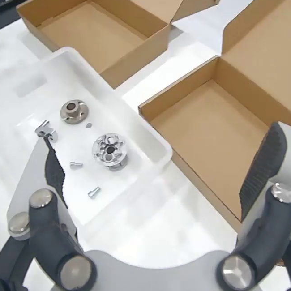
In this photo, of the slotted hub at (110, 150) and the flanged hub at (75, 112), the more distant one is the flanged hub.
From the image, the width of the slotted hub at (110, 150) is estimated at 54 millimeters.
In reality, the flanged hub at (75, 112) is 51 millimeters wide.
